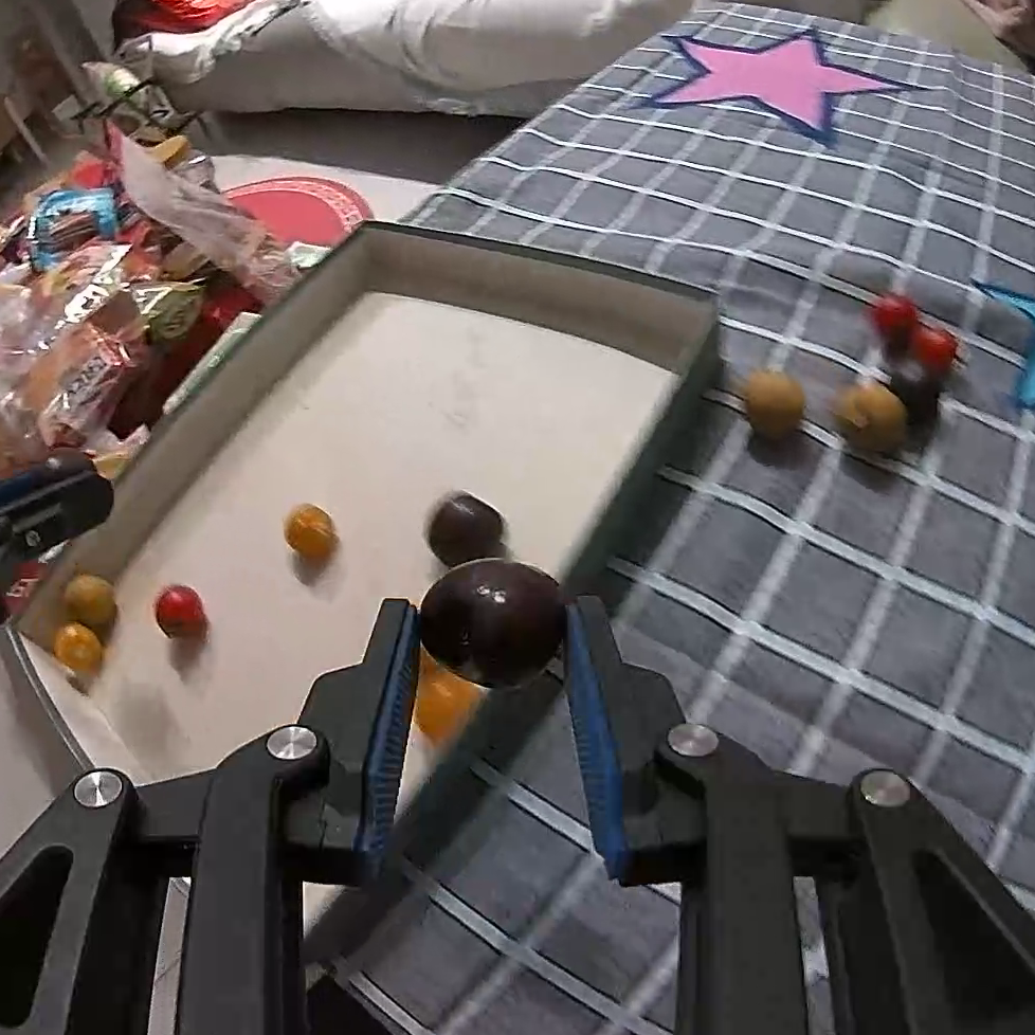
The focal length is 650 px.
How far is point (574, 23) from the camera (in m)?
0.98
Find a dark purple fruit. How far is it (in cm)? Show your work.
Position in the image: (494, 614)
Endpoints: (492, 559), (492, 686)
Span in pixels = 686 - 559 = 127 px
True span ~ 2.4 cm
Depth = focal length * true span / span in pixels = 650 * 2.4 / 127 = 12.3 cm
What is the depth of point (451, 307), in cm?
33.1
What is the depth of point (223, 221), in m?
0.68
